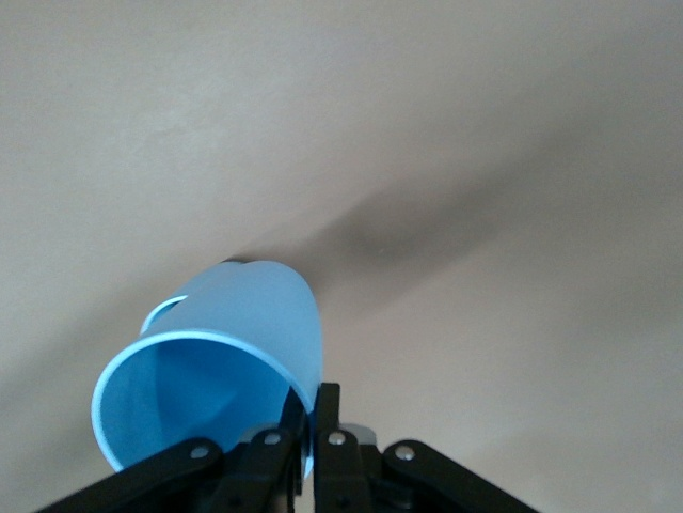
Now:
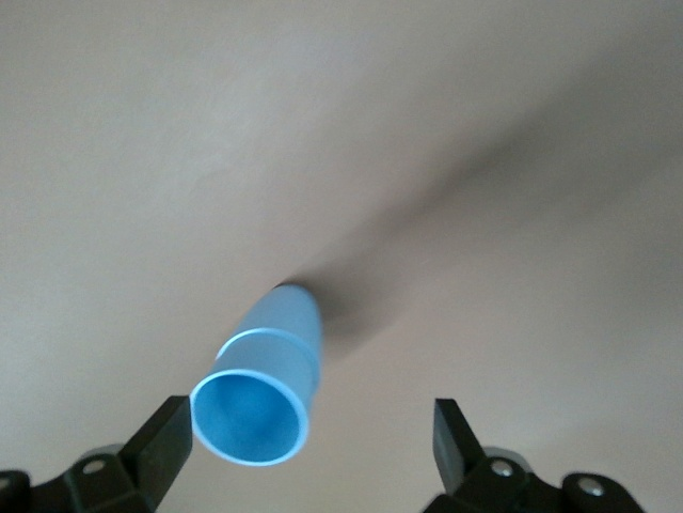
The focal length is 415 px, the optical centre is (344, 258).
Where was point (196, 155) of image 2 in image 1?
[151, 108]
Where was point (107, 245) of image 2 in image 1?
[39, 194]
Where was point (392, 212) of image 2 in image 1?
[351, 195]
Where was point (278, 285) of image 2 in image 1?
[222, 260]
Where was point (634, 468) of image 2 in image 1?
[564, 485]
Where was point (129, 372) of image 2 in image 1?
[48, 340]
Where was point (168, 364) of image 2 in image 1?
[93, 335]
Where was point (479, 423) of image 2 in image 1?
[418, 428]
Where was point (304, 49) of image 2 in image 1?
[279, 12]
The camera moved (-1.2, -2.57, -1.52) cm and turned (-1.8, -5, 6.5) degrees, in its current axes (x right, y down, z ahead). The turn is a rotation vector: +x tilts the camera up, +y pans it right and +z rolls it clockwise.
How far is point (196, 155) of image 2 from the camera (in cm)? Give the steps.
In image 1: (151, 108)
Lens distortion: small
With the camera's turn undone = (151, 108) rotated by (1.8, 5, -6.5) degrees = (176, 119)
Disparity in y = 119 - 155 = -36 px
Pixels from centre = 119 - 258 = -139 px
Depth = (focal length * move down - pixels from centre * move ahead) / disparity = (415 * (-2.57) - (-139) * (-1.52)) / (-36) = (-1066.55 - 211.28) / (-36) = -1277.83 / (-36) = 35.5 cm
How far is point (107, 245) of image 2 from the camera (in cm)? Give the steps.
In image 1: (39, 194)
Lens distortion: small
With the camera's turn undone = (39, 194) rotated by (1.8, 5, -6.5) degrees = (85, 216)
Disparity in y = 216 - 245 = -29 px
Pixels from centre = 216 - 258 = -42 px
Depth = (focal length * move down - pixels from centre * move ahead) / disparity = (415 * (-2.57) - (-42) * (-1.52)) / (-29) = (-1066.55 - 63.84) / (-29) = -1130.39 / (-29) = 39.0 cm
